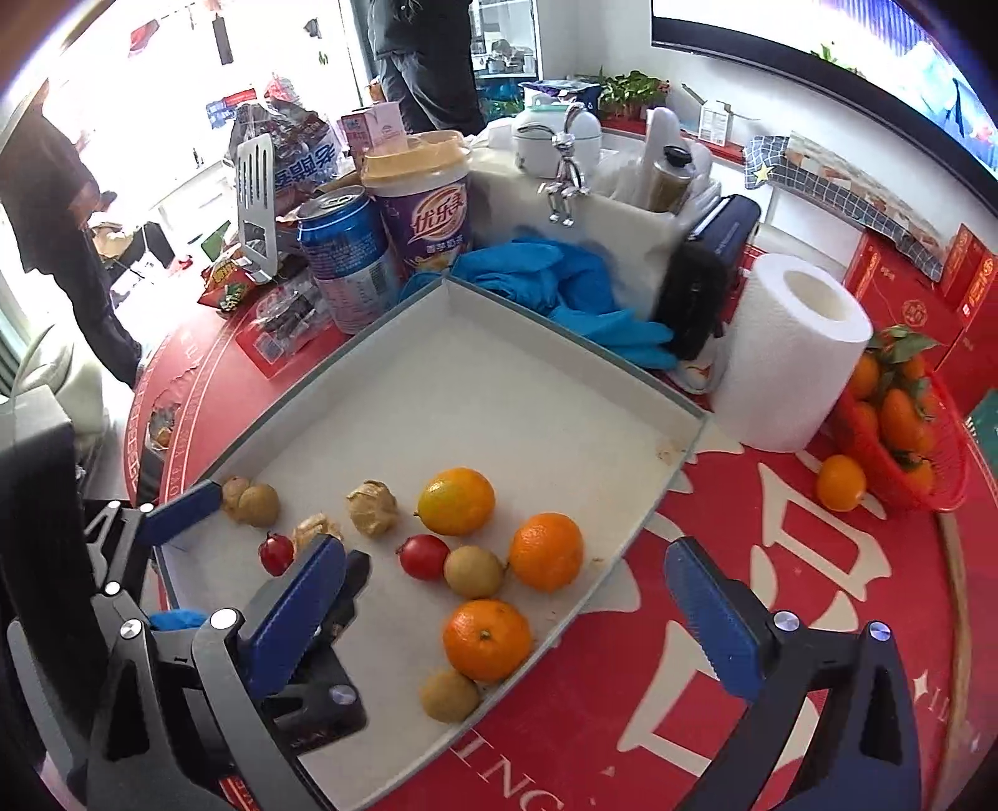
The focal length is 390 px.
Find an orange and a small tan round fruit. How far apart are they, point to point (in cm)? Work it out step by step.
Orange: pixel (486, 637), depth ≈ 13.7 cm
Small tan round fruit: pixel (473, 573), depth ≈ 16.1 cm
Gap across the image ≈ 2.1 cm
Depth gap = 16.1 - 13.7 = 2.4 cm
Straight-line distance = sqrt(gap across the image^2 + depth gap^2) = sqrt(2.1^2 + 2.4^2) = 3.2 cm
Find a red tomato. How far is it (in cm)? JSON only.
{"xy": [424, 553], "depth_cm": 17.0}
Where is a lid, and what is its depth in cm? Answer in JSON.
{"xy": [424, 153], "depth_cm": 20.2}
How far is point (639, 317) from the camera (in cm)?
24.4
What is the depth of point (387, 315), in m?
0.251
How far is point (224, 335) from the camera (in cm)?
33.6
